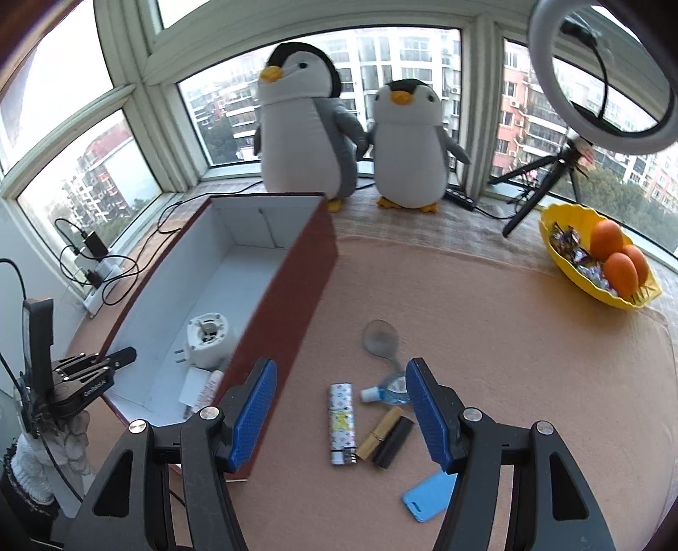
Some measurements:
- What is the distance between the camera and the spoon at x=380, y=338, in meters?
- It's 0.272 m away.
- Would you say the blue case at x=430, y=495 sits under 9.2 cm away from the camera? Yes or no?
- No
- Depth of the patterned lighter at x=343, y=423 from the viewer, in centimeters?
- 22.5 cm, roughly.
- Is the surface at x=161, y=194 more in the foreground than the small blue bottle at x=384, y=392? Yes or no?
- No
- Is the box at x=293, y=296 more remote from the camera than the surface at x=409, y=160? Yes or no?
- No
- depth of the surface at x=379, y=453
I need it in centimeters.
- Approximately 20.2 cm.
